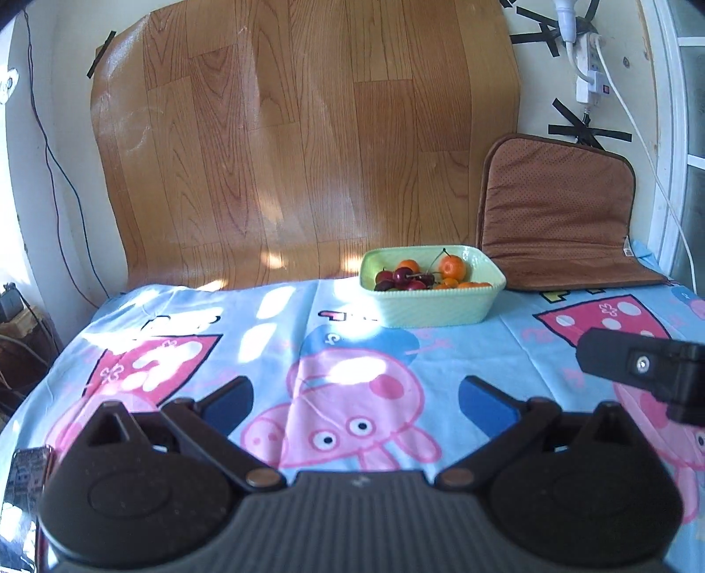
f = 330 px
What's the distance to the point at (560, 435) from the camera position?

7.6 cm

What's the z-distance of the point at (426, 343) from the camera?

35.1 cm

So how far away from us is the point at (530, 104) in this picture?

44.0 cm

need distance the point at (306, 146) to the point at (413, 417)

42.3 cm

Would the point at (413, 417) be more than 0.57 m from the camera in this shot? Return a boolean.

False

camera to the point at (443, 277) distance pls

46.9 cm

